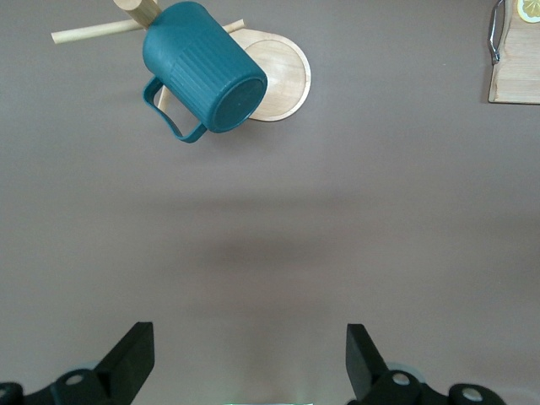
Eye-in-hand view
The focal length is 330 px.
Q1. Tell me how far into the scene the surface at (x=121, y=170) sits, measured from the camera.
A1. about 56.8 centimetres

Q2. In this picture, how far from the camera is the surface at (x=260, y=328)?
A2. about 64.4 centimetres

Q3. What depth does the camera see the surface at (x=294, y=202) at?
A3. about 58.9 centimetres

Q4. The surface at (x=368, y=235) is how far from the camera?
A4. about 60.7 centimetres

Q5. How far does the surface at (x=392, y=58) lie from the point of view of this shot?
A5. about 53.9 centimetres

Q6. please estimate depth for the surface at (x=494, y=180)
A6. about 59.0 centimetres

Q7. Please determine how far apart the surface at (x=273, y=153) and the surface at (x=294, y=202) are.
A7. about 9.4 centimetres

Q8. Guess how far the surface at (x=273, y=153) is from the lens.
A8. about 56.9 centimetres

